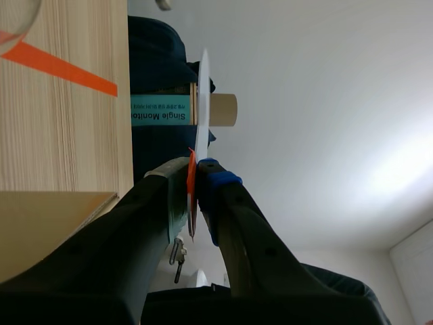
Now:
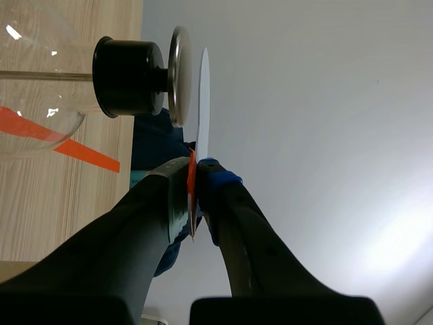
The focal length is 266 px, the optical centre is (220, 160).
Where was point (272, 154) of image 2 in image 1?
[283, 75]
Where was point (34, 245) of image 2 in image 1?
[29, 172]
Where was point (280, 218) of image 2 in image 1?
[290, 143]
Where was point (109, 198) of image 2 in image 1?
[109, 124]
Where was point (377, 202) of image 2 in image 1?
[393, 125]
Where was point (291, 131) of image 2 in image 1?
[305, 48]
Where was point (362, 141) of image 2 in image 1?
[385, 58]
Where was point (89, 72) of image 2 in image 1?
out of view
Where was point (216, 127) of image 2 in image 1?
[222, 45]
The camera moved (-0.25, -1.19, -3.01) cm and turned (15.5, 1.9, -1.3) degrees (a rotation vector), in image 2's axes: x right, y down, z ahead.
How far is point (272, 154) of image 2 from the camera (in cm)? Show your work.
Same point in image 1: (283, 75)
Lens distortion: small
Without the rotation = (283, 75) rotated by (-15.5, -1.9, 1.3) degrees = (272, 151)
Shift in y = 151 − 154 = -3 px, too small to triangulate
Depth ≈ 106.6 cm
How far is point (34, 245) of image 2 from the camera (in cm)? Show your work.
Same point in image 1: (29, 172)
Lens distortion: small
Without the rotation = (29, 172) rotated by (-15.5, -1.9, 1.3) degrees = (4, 243)
Shift in x = 4 − 34 = -30 px
Pixels from centre = 4 − 220 = -216 px
Depth = (focal length × move right − pixels from centre × move ahead) / shift = (266 × (-0.25) − (-216) × (-3.01)) / (-30) = (-66.5 − 650.16) / (-30) = -716.66 / (-30) = 23.9 cm
